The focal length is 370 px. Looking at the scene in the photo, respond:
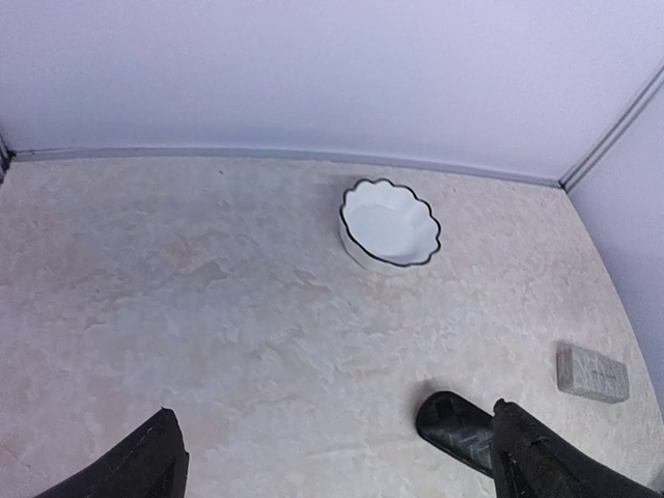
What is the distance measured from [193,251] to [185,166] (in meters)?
0.142

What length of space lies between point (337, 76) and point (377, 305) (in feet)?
1.035

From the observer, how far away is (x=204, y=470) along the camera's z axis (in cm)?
29.0

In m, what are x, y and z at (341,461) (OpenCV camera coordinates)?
(0.009, 0.214, 0.330)

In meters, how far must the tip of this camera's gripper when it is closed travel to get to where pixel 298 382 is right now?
0.288

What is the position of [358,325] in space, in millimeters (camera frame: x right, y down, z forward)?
(29, 88, 421)

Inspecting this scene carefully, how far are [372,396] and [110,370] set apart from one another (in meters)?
0.281

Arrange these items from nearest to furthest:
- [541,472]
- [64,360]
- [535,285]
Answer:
[541,472] → [64,360] → [535,285]

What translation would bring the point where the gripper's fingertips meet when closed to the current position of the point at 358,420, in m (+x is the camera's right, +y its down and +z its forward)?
(0.025, 0.130, 0.264)

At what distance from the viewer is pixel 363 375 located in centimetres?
38.9

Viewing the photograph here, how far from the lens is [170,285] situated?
383mm

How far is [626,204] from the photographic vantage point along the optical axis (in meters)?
0.645

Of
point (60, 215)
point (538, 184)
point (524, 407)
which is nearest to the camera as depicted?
point (60, 215)

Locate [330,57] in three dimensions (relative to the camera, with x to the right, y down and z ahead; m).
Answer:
(-0.004, -0.258, 0.446)

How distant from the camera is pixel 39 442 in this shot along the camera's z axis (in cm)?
24.6

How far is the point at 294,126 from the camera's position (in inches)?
21.18

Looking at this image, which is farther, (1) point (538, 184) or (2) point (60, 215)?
(1) point (538, 184)

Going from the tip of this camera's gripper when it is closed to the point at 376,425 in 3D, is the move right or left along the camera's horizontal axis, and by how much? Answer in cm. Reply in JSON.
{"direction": "right", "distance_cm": 4.5}

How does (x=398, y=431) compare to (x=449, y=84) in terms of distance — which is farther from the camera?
(x=449, y=84)

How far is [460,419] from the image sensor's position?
1.152 feet

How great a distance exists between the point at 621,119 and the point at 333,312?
0.774 meters

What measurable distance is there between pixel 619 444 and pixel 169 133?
0.877 m

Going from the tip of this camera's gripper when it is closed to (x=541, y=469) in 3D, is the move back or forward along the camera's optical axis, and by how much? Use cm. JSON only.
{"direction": "back", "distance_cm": 2.9}

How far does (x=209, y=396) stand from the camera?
0.332 metres

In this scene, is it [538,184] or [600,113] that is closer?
[600,113]

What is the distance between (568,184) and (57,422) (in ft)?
3.506

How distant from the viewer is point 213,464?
296mm
